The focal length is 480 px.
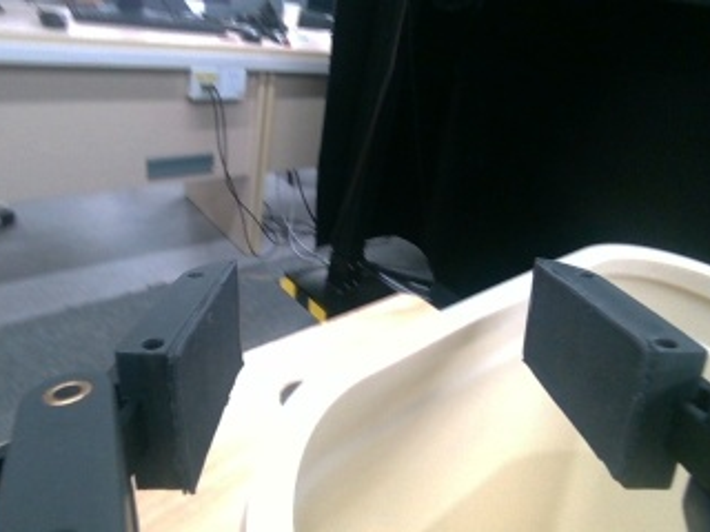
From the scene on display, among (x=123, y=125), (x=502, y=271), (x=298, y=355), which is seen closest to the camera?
(x=298, y=355)

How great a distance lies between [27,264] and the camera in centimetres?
149.9

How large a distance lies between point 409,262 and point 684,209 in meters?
0.87

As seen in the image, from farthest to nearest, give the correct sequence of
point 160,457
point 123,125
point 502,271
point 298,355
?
1. point 502,271
2. point 123,125
3. point 298,355
4. point 160,457

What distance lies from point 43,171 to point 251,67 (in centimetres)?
64.7

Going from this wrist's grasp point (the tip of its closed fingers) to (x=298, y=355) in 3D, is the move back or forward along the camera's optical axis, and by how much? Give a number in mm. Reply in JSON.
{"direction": "forward", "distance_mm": 415}

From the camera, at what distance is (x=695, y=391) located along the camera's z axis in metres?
0.07

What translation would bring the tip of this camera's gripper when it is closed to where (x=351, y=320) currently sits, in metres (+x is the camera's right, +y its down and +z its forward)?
(-0.010, 0.060, 0.488)

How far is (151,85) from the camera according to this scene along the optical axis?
1281 mm

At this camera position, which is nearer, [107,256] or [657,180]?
[657,180]

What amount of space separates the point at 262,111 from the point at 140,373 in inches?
62.02

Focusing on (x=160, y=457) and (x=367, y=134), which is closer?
(x=160, y=457)

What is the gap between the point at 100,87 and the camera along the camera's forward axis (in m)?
1.20

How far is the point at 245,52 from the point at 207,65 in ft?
0.41

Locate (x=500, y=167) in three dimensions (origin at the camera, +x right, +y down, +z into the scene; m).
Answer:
(0.404, -0.276, 1.358)

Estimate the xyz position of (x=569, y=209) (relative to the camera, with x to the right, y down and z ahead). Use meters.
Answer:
(0.540, -0.143, 1.235)

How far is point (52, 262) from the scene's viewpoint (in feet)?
5.02

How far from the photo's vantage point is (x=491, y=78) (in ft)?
4.32

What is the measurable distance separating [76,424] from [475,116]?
144.8 centimetres

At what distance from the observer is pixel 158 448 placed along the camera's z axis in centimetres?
7.3

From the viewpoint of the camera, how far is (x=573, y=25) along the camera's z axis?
111.6 centimetres

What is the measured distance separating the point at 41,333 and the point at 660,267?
4.811ft

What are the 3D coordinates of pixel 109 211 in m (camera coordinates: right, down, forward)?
(-0.974, -0.216, 1.868)

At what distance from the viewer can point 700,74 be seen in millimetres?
956

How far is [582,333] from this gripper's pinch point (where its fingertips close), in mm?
44

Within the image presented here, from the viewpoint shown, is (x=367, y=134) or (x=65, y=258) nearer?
(x=367, y=134)

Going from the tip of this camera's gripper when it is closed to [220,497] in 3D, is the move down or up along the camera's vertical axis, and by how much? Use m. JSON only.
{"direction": "down", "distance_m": 0.175}
